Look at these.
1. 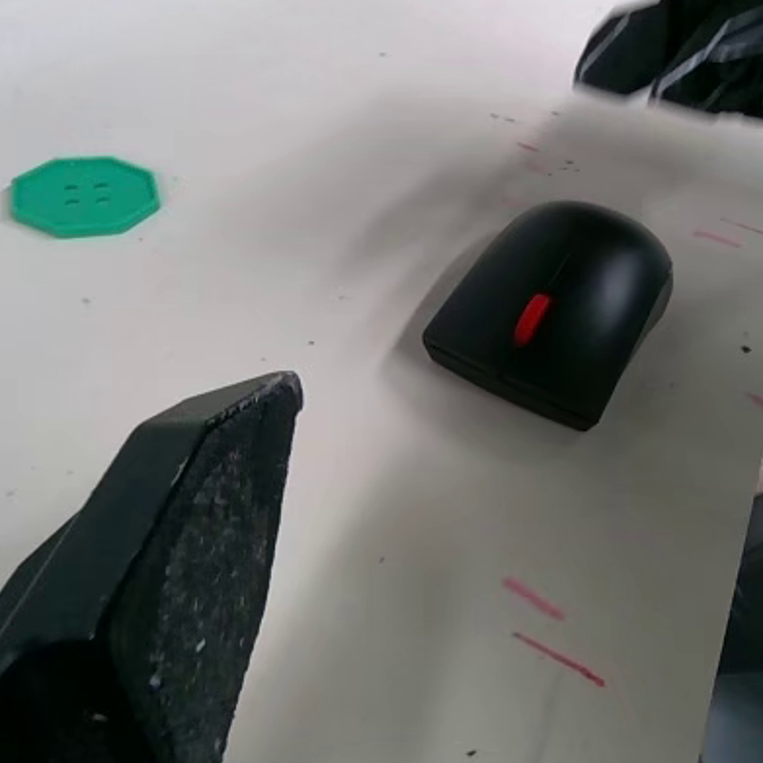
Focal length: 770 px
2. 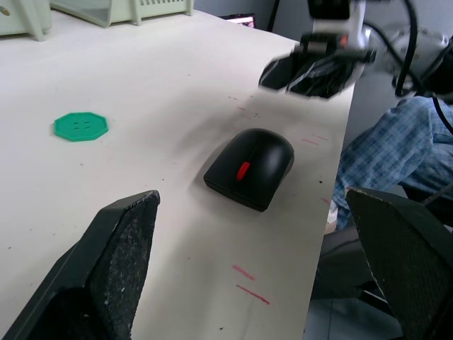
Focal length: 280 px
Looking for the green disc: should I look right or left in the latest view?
left
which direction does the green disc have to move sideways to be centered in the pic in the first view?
right
